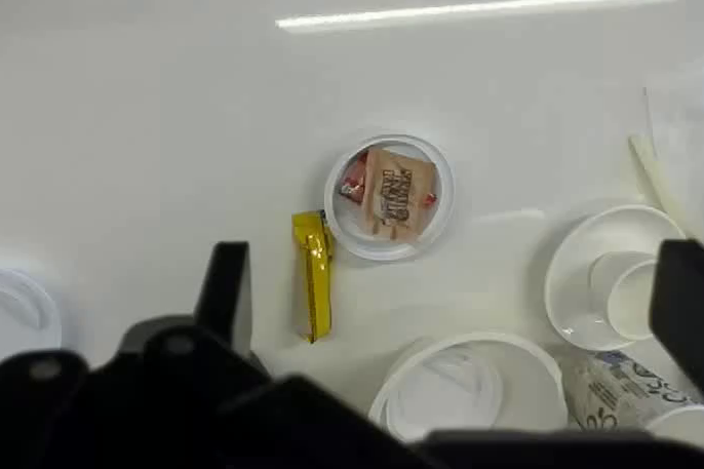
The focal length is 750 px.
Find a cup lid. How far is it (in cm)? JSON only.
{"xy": [349, 226], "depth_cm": 53.3}
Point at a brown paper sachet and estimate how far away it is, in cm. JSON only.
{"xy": [399, 195], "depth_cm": 50.9}
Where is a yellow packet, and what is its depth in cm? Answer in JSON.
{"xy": [316, 280], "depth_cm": 52.3}
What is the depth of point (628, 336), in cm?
54.1
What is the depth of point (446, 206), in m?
0.535
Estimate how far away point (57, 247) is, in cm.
50.1
